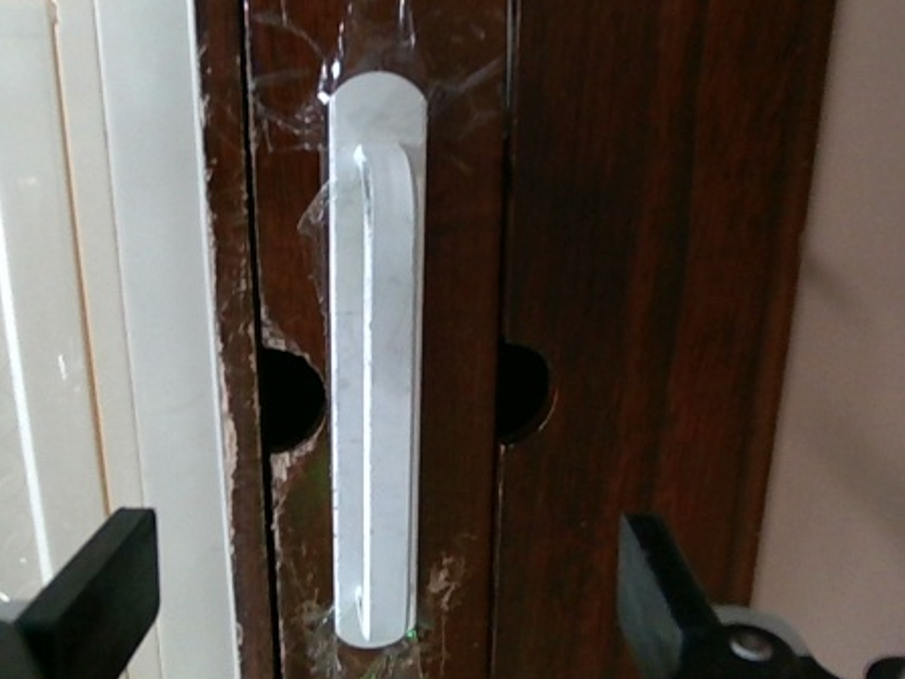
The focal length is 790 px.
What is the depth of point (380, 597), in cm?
25.2
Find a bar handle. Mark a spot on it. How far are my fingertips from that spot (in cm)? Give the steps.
Where the fingertips would meet: pixel (382, 485), depth ≈ 16.3 cm
Bar handle: pixel (374, 386), depth ≈ 22.8 cm
Forward = object depth - fingertip depth = 22.8 - 16.3 = 6.5 cm
Right of the fingertips ≈ -0.7 cm
Down from the fingertips ≈ -0.8 cm
Straight-line distance = sqrt(forward^2 + right^2 + down^2) = sqrt(6.5^2 + (-0.7)^2 + (-0.8)^2) = 6.6 cm
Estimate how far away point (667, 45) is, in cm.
25.4
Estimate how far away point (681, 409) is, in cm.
29.7
